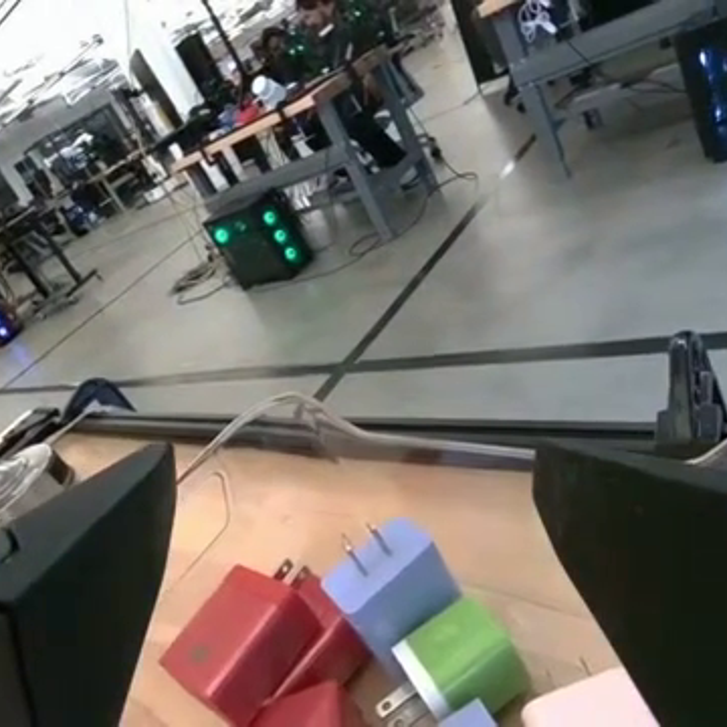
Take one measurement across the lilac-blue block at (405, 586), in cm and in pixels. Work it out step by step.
Actual size: about 4.4 cm
Edge pixels: (356, 629), (441, 556)
Size in the image = sqrt((441 - 356)^2 + (629 - 556)^2) = 112 px
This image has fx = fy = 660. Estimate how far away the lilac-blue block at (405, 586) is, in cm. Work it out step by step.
Distance from the camera = focal length * actual size / size in the image = 660 * 4.4 / 112 = 25.9 cm
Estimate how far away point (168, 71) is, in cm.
406.1
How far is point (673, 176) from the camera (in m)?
2.424
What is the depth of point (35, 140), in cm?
495.1
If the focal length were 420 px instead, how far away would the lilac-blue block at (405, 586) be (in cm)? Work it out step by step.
Distance from the camera = focal length * actual size / size in the image = 420 * 4.4 / 112 = 16.5 cm
